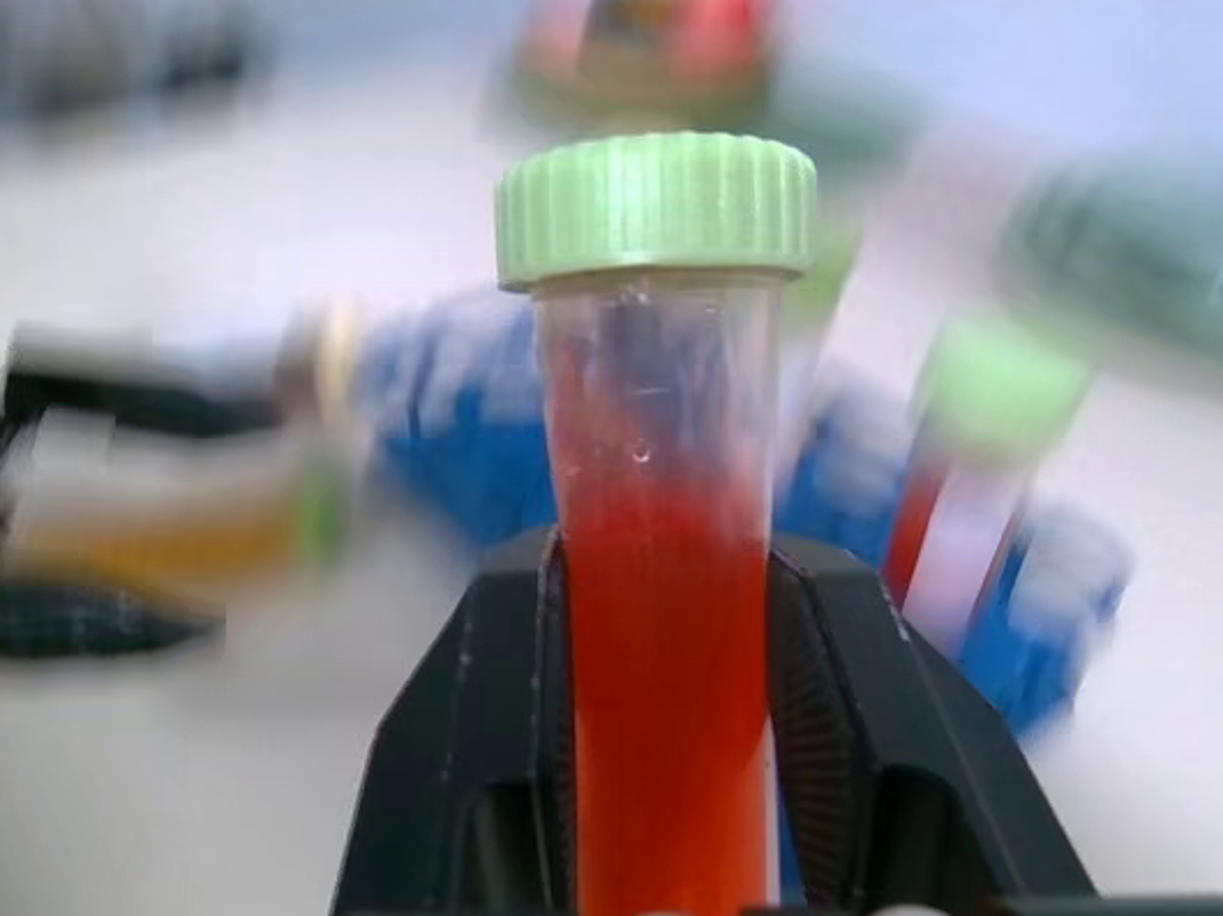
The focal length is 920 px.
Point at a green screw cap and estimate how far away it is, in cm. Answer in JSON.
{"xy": [649, 201], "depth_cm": 8.1}
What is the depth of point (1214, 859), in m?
0.227
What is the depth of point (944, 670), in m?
0.074
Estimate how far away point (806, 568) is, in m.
0.093
